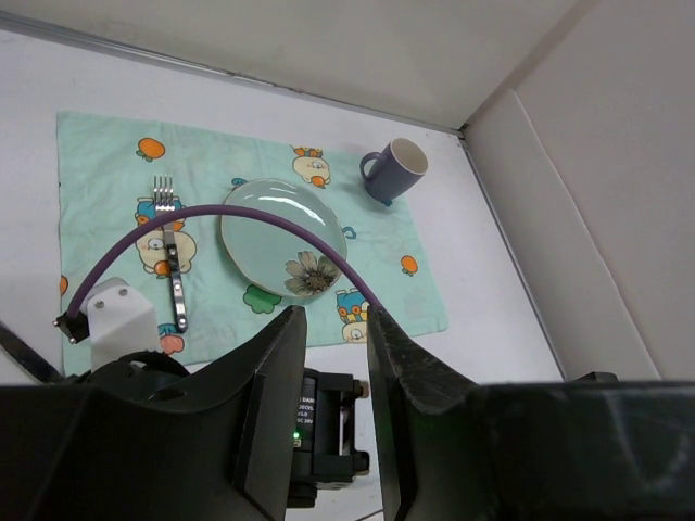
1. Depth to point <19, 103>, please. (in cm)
Depth: 52.3 centimetres.
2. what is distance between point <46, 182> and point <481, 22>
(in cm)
Roughly 78.2 centimetres in a straight line.
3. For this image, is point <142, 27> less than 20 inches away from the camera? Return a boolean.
false
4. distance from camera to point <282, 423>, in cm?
10.1 centimetres.
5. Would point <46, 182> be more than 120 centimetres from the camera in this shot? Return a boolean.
false
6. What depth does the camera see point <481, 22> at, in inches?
31.9 inches from the camera.
